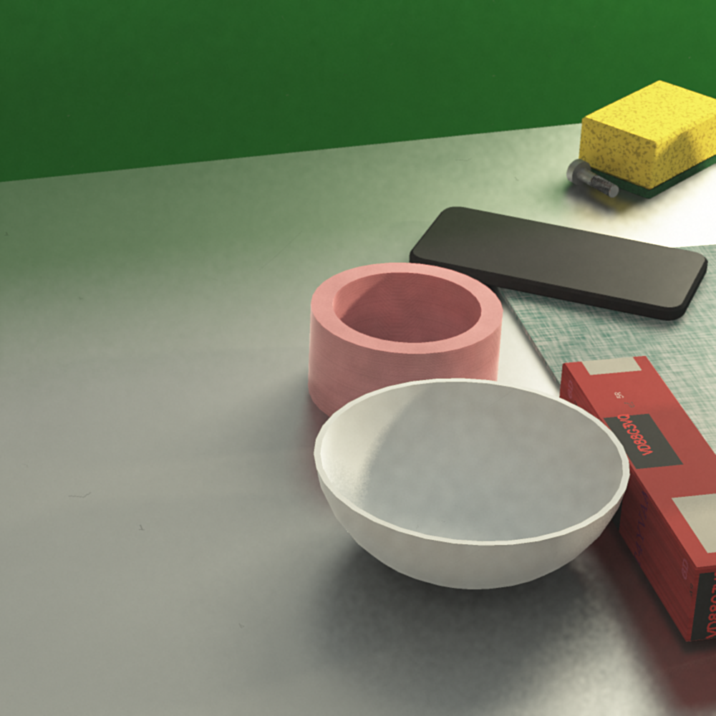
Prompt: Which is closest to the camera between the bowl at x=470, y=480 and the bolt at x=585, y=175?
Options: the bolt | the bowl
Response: the bowl

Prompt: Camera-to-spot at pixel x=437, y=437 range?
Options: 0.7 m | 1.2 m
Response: 1.2 m

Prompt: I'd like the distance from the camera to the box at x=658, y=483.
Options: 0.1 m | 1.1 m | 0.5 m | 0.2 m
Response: 1.1 m

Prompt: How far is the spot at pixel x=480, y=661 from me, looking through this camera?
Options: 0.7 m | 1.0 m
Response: 1.0 m

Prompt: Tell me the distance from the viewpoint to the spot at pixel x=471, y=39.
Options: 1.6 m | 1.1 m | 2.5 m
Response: 1.6 m

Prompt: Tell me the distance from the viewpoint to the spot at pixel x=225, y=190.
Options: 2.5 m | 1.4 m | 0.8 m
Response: 1.4 m

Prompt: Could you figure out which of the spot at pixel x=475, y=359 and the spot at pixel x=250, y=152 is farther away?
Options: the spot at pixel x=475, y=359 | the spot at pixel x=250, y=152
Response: the spot at pixel x=250, y=152

